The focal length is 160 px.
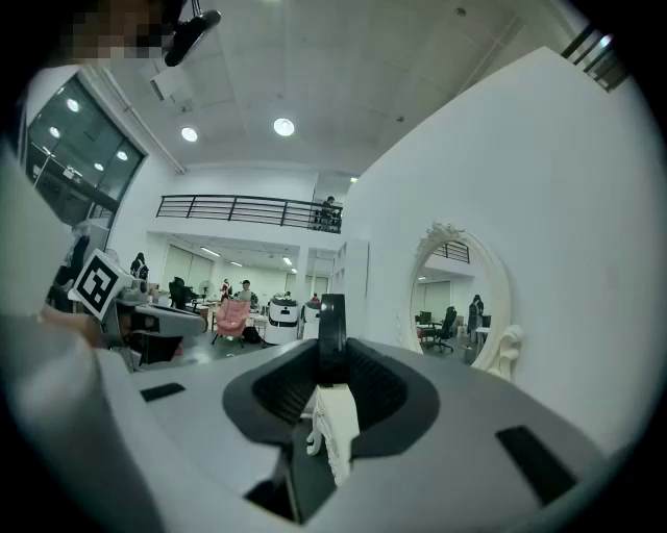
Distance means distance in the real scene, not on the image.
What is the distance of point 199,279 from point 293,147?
6.877 metres

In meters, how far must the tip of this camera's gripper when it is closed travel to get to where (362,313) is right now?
1.556

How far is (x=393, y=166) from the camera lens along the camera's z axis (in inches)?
47.88

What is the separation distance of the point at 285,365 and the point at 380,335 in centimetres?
125.0

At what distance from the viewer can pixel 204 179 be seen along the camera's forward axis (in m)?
3.968

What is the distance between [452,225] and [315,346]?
2.243ft

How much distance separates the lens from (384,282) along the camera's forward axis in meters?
1.226

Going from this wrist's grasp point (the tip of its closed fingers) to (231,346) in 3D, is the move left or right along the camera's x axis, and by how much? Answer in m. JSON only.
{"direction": "left", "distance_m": 2.011}

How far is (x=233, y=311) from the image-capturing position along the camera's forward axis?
3.044 metres

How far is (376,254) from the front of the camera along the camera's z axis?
1.458 meters

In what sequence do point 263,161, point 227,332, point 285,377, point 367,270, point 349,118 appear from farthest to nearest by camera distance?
point 263,161
point 349,118
point 227,332
point 367,270
point 285,377

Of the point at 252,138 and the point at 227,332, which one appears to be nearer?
the point at 227,332

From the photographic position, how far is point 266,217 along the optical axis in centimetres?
392.9

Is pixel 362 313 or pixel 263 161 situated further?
pixel 263 161

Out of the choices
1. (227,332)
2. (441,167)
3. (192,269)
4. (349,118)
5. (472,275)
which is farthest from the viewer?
(192,269)

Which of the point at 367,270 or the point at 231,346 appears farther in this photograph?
the point at 231,346

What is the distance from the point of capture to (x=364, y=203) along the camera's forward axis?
2111 millimetres

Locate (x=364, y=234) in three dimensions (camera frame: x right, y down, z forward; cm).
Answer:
(39.2, -37.4, 194.9)

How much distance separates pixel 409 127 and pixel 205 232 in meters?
6.117

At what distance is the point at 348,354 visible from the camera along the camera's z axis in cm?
9.6

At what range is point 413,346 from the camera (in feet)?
2.244

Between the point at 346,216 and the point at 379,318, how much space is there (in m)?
2.816

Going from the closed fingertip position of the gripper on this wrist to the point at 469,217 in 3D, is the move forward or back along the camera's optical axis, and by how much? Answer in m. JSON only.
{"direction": "forward", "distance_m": 0.371}

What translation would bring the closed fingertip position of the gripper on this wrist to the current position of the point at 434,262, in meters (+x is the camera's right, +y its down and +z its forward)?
(0.495, -0.060, 0.580)

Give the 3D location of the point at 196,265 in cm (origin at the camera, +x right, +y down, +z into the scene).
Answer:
(-648.6, 8.4, 609.4)

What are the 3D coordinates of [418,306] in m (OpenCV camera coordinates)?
(0.451, 0.225, 0.760)

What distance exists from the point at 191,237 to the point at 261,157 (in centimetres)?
328.0
